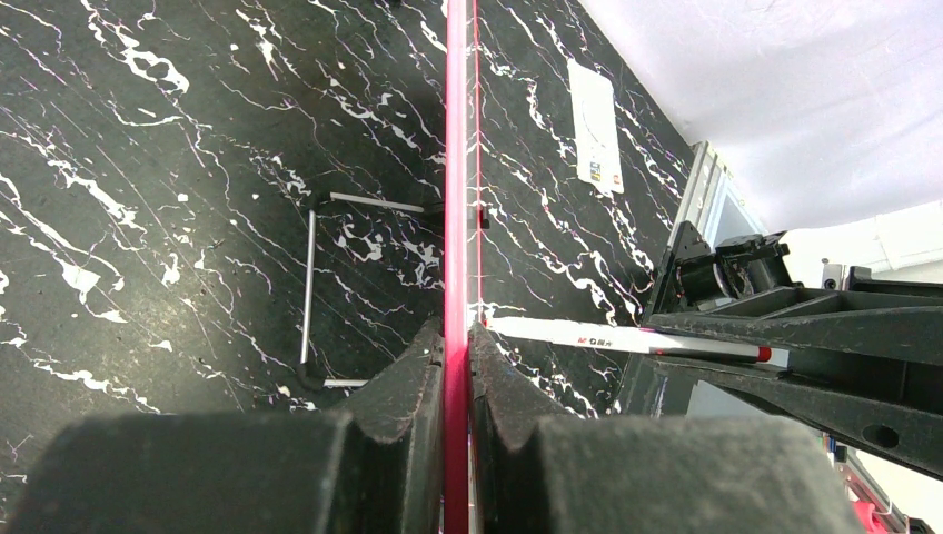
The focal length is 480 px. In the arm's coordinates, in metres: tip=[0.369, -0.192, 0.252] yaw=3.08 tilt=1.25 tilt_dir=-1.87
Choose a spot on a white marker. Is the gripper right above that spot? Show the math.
White marker: pixel (564, 333)
Going straight down, the gripper lands at: (262, 377)
Offset right in the picture: about 0.063 m
Offset up in the picture: about 0.007 m
Picture right, in the arm's axes = (cos(yaw), sin(yaw)) = (cos(3.08), sin(3.08)) = (-0.998, 0.062)
Picture up, in the arm's axes = (-sin(yaw), cos(yaw)) = (-0.062, -0.998)
Move = offset right * picture right + offset up * picture up = 0.063 * (-0.998, 0.062) + 0.007 * (-0.062, -0.998) = (-0.063, -0.003) m
New position = tip + move = (0.369, -0.192) + (-0.063, -0.003) = (0.306, -0.195) m
Length of the move = sqrt((-0.063)^2 + (-0.003)^2) = 0.063 m
Lined up (within 0.02 m)? 0.063 >= 0.02, so no
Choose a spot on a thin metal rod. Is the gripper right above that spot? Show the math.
Thin metal rod: pixel (313, 219)
Going straight down, the gripper lands at: (262, 377)
Offset right in the picture: about 0.023 m
Offset up in the picture: about 0.124 m
Picture right, in the arm's axes = (cos(yaw), sin(yaw)) = (cos(3.08), sin(3.08)) = (-0.998, 0.062)
Picture up, in the arm's axes = (-sin(yaw), cos(yaw)) = (-0.062, -0.998)
Move = offset right * picture right + offset up * picture up = 0.023 * (-0.998, 0.062) + 0.124 * (-0.062, -0.998) = (-0.031, -0.122) m
New position = tip + move = (0.369, -0.192) + (-0.031, -0.122) = (0.338, -0.314) m
Length of the move = sqrt((-0.031)^2 + (-0.122)^2) = 0.126 m
Lined up (within 0.02 m)? 0.126 >= 0.02, so no
